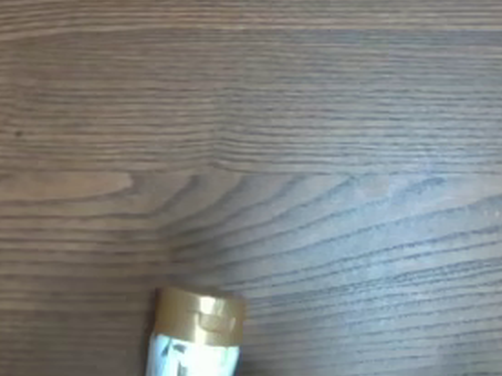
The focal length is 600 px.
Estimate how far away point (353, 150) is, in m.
0.358
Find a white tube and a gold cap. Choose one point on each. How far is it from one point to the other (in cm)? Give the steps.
White tube: at (192, 356), depth ~ 29.9 cm
Gold cap: at (201, 314), depth ~ 30.3 cm
Gap across the image ~ 2.1 cm
Depth gap = 30.3 - 29.9 = 0.4 cm
Distance = sqrt(gap across the image**2 + depth gap**2) = sqrt(2.1**2 + 0.4**2) = 2.1 cm
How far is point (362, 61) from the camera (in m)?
0.361
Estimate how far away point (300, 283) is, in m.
0.353
